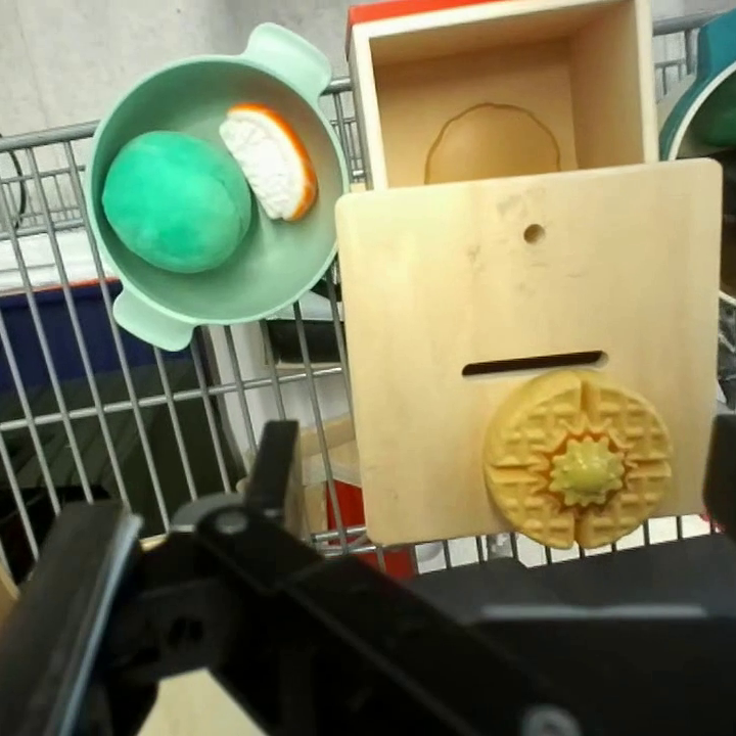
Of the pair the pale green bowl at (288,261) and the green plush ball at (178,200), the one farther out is the pale green bowl.
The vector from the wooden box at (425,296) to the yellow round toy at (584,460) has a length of 8.8 centimeters.
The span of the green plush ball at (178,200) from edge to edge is 6.6 centimeters.
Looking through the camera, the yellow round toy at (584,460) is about 28.9 centimeters away.
